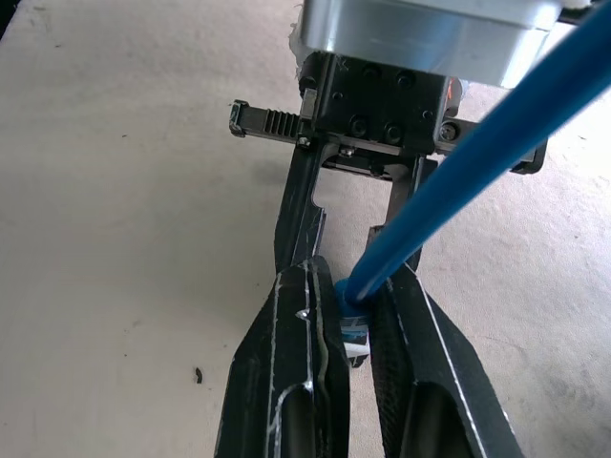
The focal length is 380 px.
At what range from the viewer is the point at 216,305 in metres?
0.135

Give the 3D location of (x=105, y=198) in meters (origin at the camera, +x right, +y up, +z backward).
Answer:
(-0.080, 0.013, -0.155)

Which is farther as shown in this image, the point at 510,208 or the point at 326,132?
the point at 510,208

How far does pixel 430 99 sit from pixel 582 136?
116mm

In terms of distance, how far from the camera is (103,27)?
20.0 cm

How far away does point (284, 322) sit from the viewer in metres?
0.068

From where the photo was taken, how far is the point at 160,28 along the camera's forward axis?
0.200 meters

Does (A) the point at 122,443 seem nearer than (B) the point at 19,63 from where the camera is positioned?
Yes

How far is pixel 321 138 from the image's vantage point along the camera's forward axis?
0.414 feet

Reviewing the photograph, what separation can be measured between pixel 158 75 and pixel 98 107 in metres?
0.032

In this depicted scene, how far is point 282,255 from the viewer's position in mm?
127

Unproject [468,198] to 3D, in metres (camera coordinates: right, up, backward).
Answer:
(0.024, 0.004, -0.055)

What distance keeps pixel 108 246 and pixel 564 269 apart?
0.601ft

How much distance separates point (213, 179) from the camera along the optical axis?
15.8 cm

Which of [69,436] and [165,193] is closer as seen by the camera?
[69,436]

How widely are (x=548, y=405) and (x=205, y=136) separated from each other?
170mm

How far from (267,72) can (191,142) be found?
5.4 centimetres

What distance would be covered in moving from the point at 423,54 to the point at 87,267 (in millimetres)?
135

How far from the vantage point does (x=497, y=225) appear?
15.9 cm

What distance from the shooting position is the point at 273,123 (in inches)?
5.52

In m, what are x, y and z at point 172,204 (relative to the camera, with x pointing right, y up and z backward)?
(-0.052, 0.010, -0.154)
